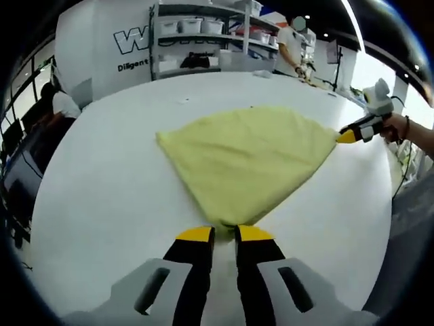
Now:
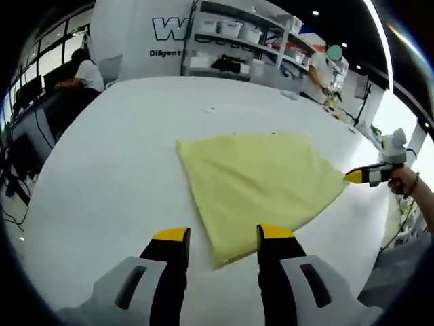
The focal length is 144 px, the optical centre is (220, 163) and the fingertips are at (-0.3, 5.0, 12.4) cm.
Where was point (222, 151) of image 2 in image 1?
[203, 131]
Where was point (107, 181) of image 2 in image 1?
[97, 190]
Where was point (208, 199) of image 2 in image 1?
[196, 175]
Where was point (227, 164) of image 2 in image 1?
[209, 141]
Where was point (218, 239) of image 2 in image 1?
[214, 210]
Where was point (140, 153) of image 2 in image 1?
[122, 154]
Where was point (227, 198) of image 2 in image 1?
[216, 170]
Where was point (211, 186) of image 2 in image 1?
[197, 163]
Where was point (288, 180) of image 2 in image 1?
[277, 143]
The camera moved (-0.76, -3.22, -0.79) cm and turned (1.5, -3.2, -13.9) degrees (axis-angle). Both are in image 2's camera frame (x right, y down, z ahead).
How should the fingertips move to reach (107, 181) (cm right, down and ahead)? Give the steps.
Match in image 1: (97, 190)
Lens distortion: too large to triangulate
Depth ≈ 16.9 cm
Right of the camera ≈ -17.3 cm
Down from the camera ≈ 2.8 cm
From the fingertips = (right, down, depth) - fingertips = (-17.3, 2.8, 16.9) - (-0.3, 5.0, 12.4) = (-17.0, -2.2, 4.5) cm
Between the fingers? no
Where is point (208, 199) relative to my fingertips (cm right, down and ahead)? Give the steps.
Match in image 1: (196, 175)
Lens distortion: small
With the camera's turn undone = (196, 175) rotated by (-1.5, 3.2, 13.9) degrees = (201, 174)
Shift in y = 174 - 199 = -25 px
Pixels from centre = 174 - 163 = 11 px
Depth = (focal length × move down - pixels from centre × move ahead) / shift = (144 × (-3.22) - 11 × (-0.79)) / (-25) = (-463.68 - (-8.69)) / (-25) = -454.99 / (-25) = 18.2 cm
Right of the camera ≈ -1.5 cm
Down from the camera ≈ 4.7 cm
From the fingertips = (right, down, depth) - fingertips = (-1.5, 4.7, 18.2) - (-0.3, 5.0, 12.4) = (-1.2, -0.3, 5.8) cm
Between the fingers? no
